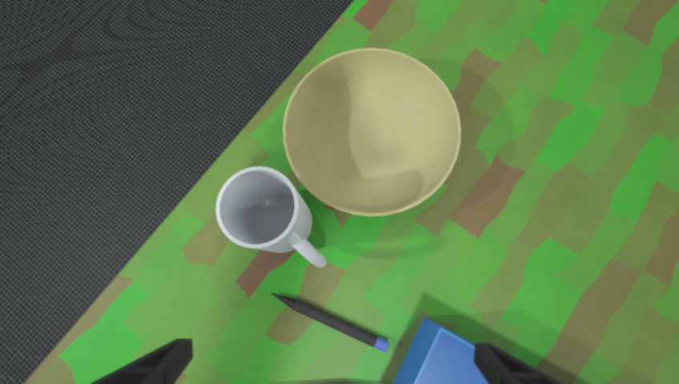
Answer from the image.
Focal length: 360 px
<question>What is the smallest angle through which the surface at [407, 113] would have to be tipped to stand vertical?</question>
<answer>about 59 deg</answer>
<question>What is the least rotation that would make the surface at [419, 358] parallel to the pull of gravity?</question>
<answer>about 0 deg</answer>
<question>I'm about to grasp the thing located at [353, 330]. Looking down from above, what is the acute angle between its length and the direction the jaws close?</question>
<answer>about 23 deg</answer>
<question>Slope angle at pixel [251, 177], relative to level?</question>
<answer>about 90 deg</answer>
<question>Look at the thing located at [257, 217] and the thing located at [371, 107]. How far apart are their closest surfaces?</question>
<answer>about 1 centimeter</answer>
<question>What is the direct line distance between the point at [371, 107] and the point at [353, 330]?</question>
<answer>about 25 centimeters</answer>
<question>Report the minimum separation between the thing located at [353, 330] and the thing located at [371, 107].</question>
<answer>about 11 centimeters</answer>
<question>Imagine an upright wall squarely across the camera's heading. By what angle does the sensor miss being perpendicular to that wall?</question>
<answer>about 12 deg</answer>
